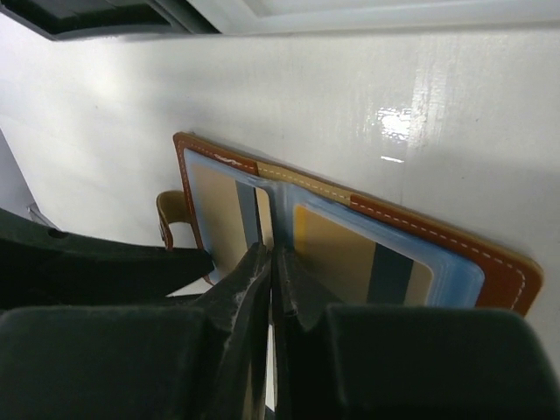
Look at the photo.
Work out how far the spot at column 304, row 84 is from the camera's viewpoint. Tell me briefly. 11.4 centimeters, roughly.
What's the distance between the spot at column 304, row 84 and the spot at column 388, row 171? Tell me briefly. 4.0 centimeters or so.
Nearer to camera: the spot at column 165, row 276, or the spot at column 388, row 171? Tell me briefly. the spot at column 388, row 171
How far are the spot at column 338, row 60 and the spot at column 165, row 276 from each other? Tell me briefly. 14.5 centimeters
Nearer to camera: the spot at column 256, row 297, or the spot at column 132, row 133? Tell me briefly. The spot at column 256, row 297, I think.
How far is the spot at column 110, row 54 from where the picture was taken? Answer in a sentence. It's roughly 18.0 centimeters from the lens.
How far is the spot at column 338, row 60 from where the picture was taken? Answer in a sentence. It's 10.3 centimeters away.
